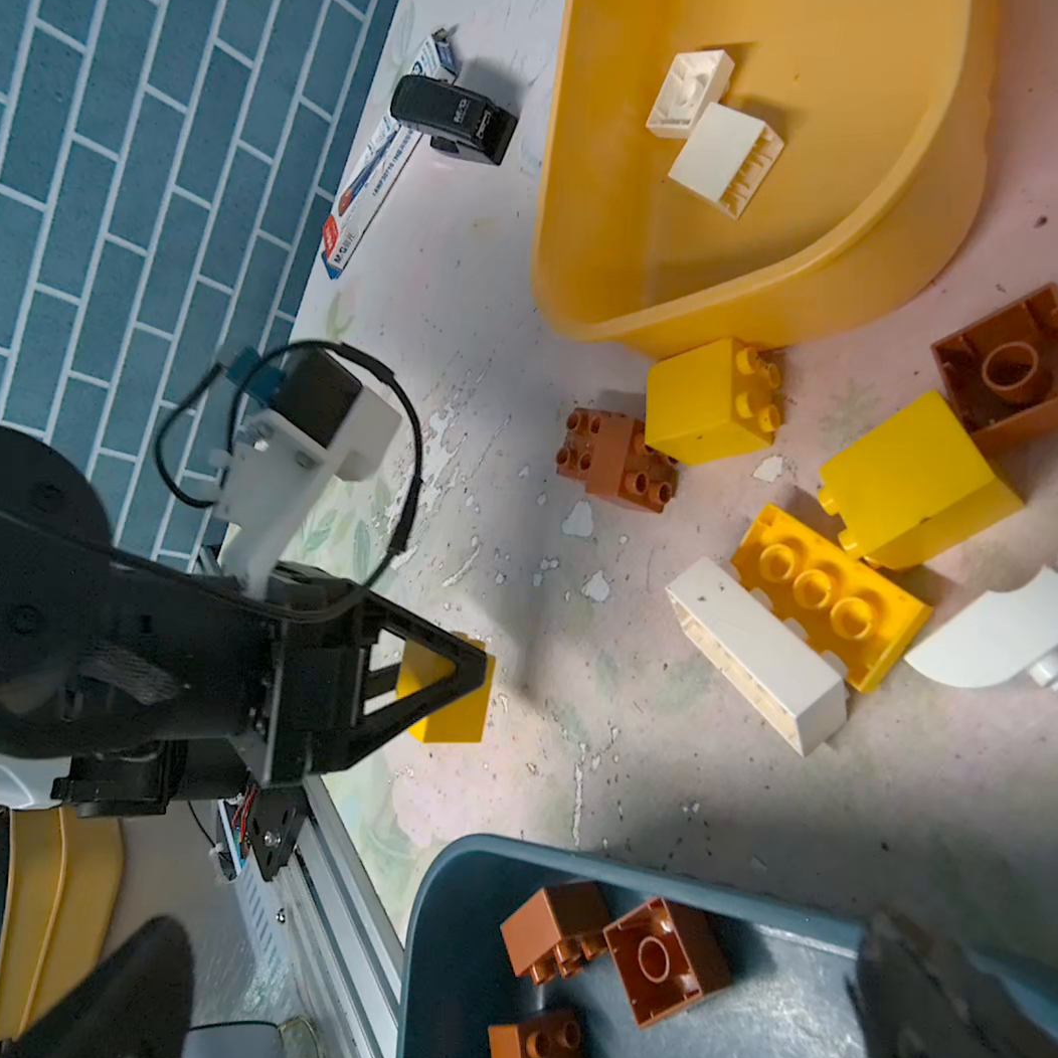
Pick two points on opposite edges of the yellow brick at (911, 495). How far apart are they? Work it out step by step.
True size ≈ 4.0 cm
Edges: (869, 433), (947, 548)
Size in the image = √((947 - 869)² + (548 - 433)²) = 139 px
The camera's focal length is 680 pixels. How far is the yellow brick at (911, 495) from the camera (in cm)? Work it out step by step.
Depth = focal length · true size / size in the image = 680 · 4.0 / 139 = 19.6 cm
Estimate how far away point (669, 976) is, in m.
0.23
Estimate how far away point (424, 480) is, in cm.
45.1
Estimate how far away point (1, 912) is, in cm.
70.0
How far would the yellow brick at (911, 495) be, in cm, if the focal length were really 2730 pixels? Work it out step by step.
Depth = focal length · true size / size in the image = 2730 · 4.0 / 139 = 78.6 cm
